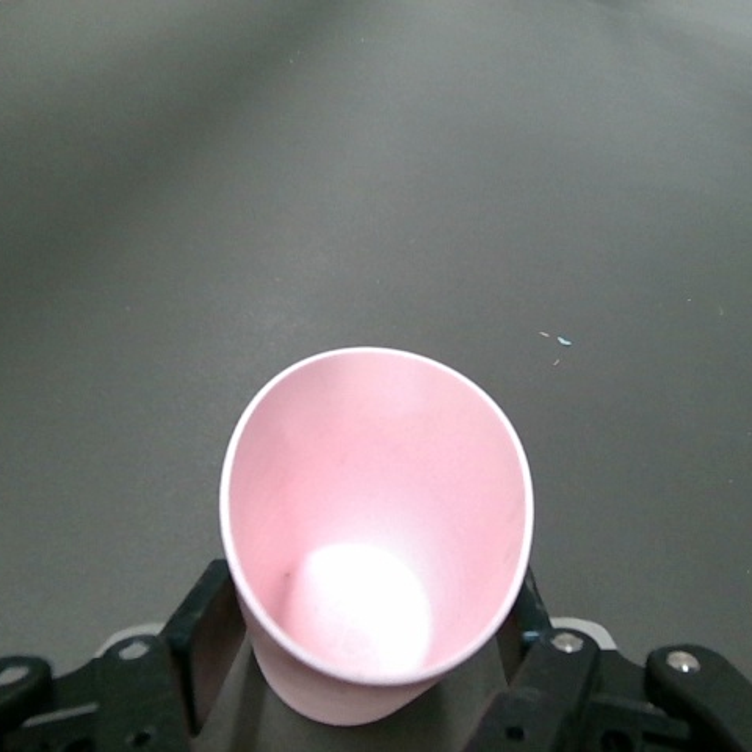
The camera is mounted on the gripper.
1. The pink cup: how wide? I need it in cm. Answer in JSON.
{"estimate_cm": 6.6}
